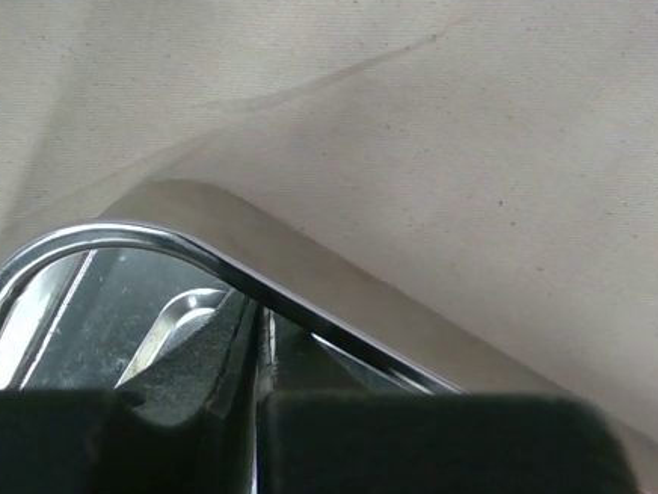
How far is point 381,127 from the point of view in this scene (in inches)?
5.21

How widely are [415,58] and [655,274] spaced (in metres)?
0.080

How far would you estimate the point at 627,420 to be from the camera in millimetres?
168

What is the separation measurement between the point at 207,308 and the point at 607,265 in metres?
0.102

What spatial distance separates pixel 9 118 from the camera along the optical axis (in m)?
0.130

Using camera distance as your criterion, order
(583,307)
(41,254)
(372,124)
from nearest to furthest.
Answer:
(41,254) → (372,124) → (583,307)

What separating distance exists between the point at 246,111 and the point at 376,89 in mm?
29

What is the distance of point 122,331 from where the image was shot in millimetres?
159

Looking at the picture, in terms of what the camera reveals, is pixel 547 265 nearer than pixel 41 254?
No

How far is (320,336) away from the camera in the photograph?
0.111 metres

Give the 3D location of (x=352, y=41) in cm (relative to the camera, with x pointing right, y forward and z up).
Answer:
(0.5, 12.4, 4.4)

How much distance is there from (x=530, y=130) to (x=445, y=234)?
0.100 ft

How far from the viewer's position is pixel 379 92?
129 millimetres

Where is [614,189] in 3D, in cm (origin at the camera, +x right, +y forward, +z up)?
(6.6, 13.9, 1.3)

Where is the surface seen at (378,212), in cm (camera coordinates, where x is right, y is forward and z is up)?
(1.1, 14.1, 0.8)

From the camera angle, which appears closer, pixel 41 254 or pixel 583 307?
pixel 41 254

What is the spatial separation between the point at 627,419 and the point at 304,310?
0.111 m

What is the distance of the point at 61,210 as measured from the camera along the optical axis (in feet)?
0.460

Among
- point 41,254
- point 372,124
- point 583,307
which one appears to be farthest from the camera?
point 583,307

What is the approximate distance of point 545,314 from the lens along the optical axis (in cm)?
15.4

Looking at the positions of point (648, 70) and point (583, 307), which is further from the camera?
point (583, 307)

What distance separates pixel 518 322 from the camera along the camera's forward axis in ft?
0.507

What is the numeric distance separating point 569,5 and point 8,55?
0.122 metres
